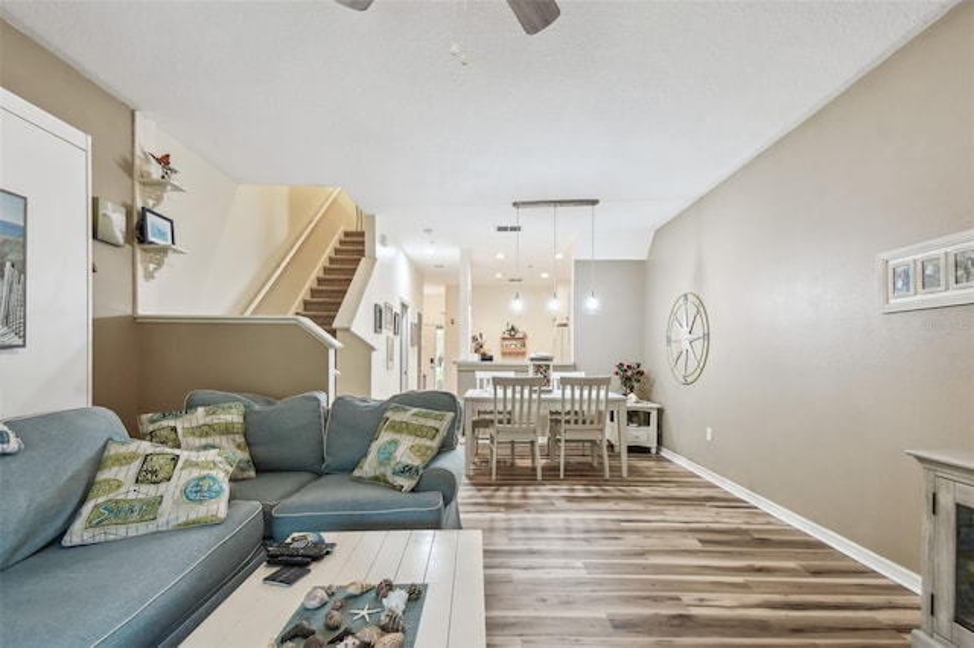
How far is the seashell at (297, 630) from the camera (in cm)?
134.2
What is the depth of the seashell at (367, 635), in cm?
130.6
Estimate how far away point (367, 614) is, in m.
1.46
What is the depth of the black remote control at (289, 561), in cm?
180.3
